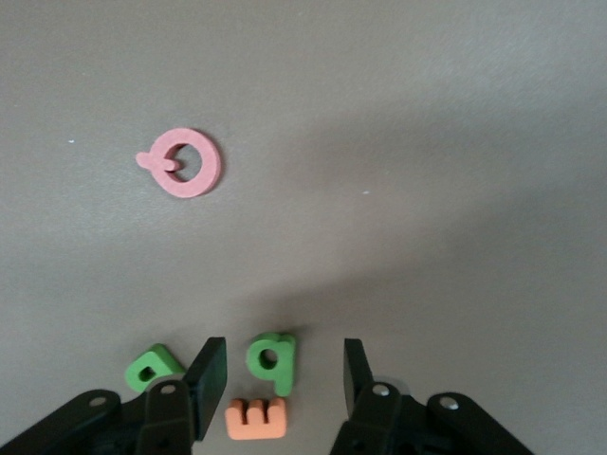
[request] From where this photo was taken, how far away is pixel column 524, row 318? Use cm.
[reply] 19.2
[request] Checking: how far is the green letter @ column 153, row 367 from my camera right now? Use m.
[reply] 0.194
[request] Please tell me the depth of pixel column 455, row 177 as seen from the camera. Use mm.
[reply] 179
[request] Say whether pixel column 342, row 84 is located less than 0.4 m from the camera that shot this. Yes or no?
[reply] yes
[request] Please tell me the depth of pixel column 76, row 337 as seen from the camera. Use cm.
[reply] 20.0
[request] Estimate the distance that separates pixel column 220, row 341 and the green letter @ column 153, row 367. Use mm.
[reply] 66
